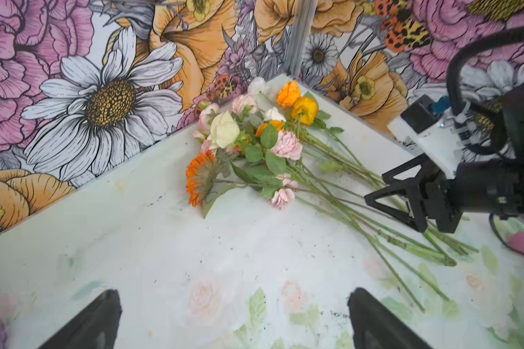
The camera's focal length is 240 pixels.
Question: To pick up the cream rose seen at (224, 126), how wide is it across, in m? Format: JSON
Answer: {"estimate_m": 0.061}

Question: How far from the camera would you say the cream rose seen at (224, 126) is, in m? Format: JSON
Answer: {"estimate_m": 0.461}

